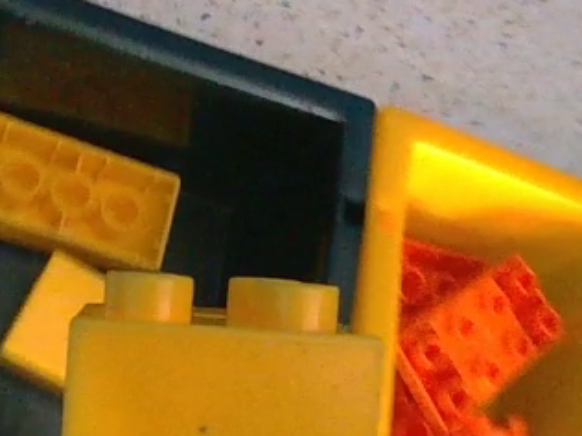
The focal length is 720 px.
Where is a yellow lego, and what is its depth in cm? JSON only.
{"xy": [41, 190], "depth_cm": 21.5}
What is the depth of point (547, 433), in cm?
25.2
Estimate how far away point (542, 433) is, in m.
0.255
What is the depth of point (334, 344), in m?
0.076
